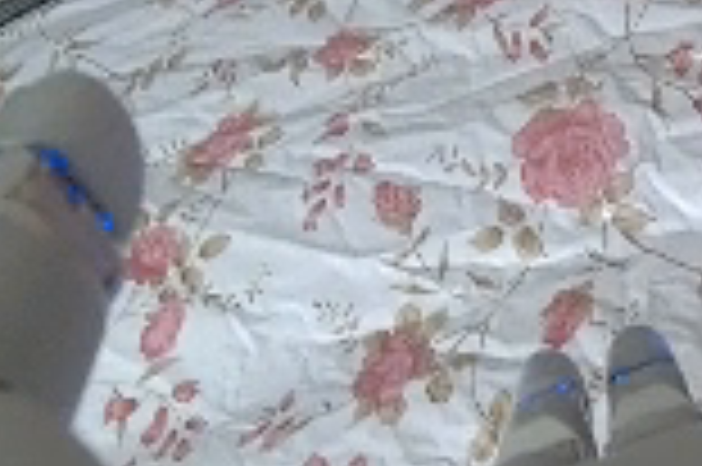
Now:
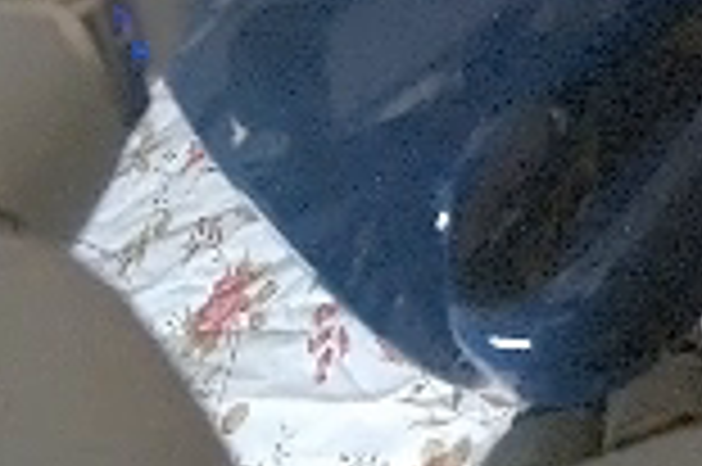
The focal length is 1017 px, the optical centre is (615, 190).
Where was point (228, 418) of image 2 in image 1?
[208, 246]
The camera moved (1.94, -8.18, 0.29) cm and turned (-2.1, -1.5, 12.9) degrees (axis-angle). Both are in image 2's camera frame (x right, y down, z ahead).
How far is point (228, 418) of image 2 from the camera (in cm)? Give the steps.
Match in image 1: (208, 246)
Lens distortion: small, but non-square pixels can throw off triangulation
Depth by eye ≈ 75.6 cm
